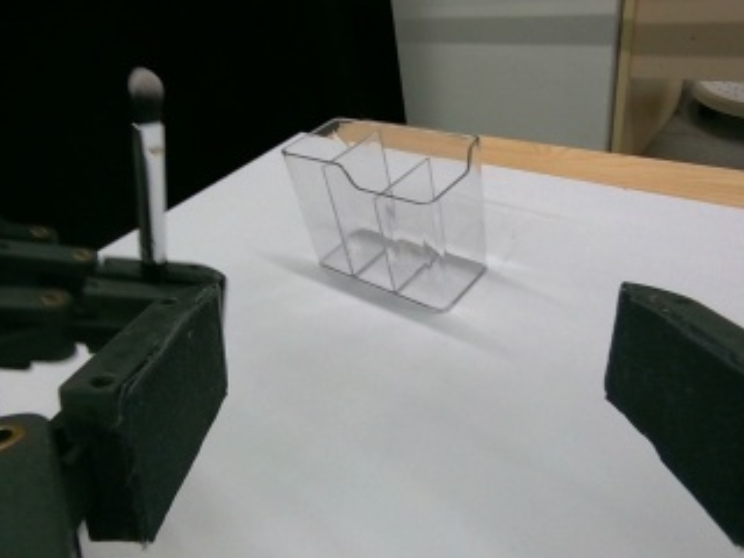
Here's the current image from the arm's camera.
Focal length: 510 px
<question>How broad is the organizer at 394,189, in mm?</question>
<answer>About 136 mm, judging by the image.</answer>
